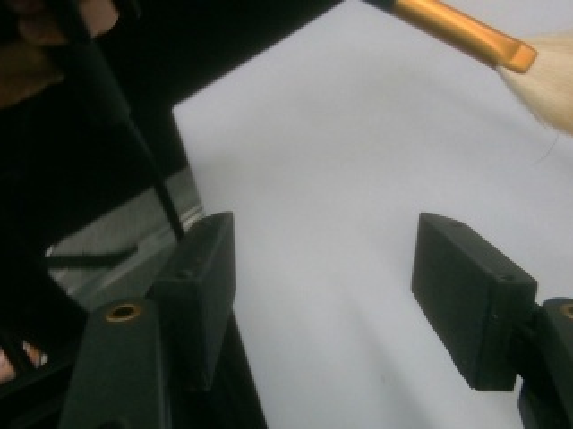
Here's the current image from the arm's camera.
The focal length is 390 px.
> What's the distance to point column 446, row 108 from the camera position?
25.3 centimetres.
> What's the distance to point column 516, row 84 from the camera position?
12.5 centimetres.
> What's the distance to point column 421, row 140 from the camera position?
24.6 centimetres.
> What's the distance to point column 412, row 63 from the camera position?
29.5 centimetres.
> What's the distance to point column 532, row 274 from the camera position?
17.1 centimetres.
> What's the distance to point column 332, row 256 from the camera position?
22.2 centimetres.
